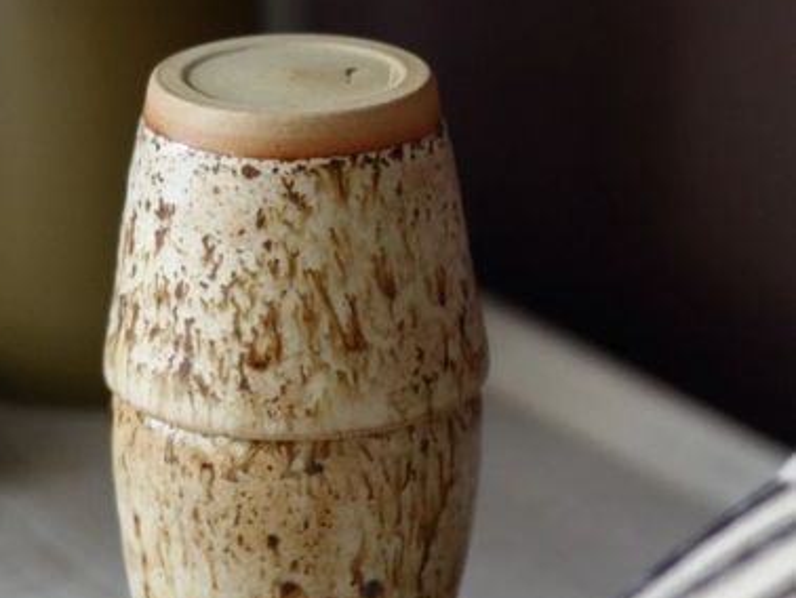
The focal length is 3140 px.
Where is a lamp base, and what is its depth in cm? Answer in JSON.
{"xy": [38, 135], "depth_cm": 94.2}
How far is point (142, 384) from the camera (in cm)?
75.0
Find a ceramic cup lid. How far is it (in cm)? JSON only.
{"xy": [293, 97], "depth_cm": 74.2}
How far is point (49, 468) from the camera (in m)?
0.97
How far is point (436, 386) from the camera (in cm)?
75.0
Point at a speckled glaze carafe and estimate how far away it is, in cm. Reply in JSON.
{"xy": [295, 403], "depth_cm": 73.5}
